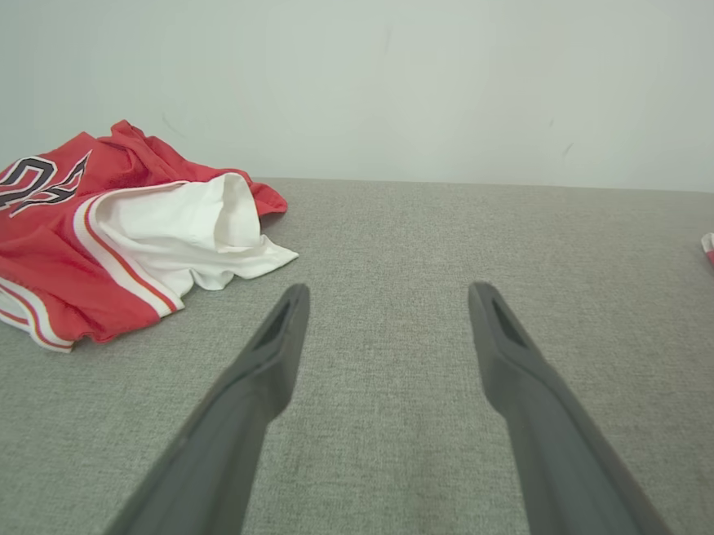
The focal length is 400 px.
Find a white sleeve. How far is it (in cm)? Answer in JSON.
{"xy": [183, 227], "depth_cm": 23.5}
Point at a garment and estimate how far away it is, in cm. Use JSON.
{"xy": [107, 223], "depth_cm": 23.6}
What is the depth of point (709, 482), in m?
0.17
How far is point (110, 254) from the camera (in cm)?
24.1
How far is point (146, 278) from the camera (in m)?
0.25
